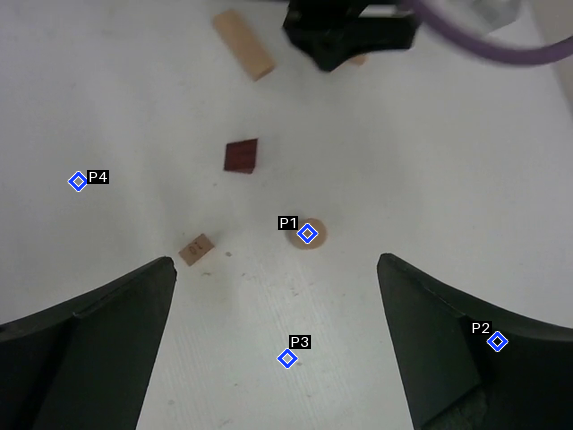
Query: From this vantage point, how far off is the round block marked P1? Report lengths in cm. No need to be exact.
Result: Around 34 cm.
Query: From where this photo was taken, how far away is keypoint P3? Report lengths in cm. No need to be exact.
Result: Around 35 cm.
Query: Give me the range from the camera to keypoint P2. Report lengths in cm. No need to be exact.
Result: Around 7 cm.
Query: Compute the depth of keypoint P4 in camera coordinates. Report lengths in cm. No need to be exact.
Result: Around 33 cm.
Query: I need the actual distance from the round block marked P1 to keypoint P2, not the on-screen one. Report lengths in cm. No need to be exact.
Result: Around 27 cm.
